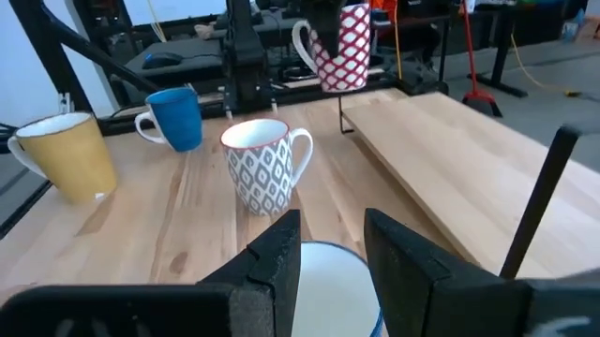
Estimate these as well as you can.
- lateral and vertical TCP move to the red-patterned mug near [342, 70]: 0.038 m right, then 0.037 m up.
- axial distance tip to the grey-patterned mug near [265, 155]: 0.230 m.
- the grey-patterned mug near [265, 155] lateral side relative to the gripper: Left.
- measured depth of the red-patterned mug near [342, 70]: 0.410 m.
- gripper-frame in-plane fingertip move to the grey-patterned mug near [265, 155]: 0.056 m left, then 0.050 m down.
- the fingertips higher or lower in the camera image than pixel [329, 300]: Higher.
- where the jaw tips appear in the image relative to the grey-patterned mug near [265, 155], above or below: Below.
